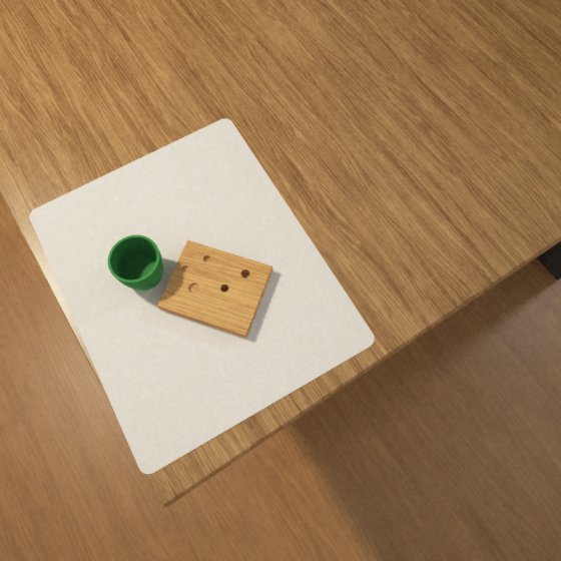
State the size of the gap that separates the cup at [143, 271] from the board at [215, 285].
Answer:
0.5 inches.
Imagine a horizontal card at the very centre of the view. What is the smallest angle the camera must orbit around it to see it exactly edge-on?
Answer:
68 deg.
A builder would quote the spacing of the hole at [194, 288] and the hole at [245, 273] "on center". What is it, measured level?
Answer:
2.7 inches.
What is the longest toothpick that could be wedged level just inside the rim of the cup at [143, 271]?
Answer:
2.3 inches.
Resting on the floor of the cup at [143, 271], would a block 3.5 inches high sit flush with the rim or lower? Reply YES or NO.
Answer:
NO.
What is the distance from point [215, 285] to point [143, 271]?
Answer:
4.0 inches.
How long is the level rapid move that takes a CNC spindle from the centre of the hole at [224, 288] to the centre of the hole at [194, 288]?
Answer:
1.6 inches.
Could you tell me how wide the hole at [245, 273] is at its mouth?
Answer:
0.5 inches.
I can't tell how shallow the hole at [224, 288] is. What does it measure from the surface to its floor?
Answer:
0.5 inches.
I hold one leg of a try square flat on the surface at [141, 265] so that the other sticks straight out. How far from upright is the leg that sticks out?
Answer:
0 deg.
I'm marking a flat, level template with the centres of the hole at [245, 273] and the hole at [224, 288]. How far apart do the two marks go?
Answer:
1.3 inches.
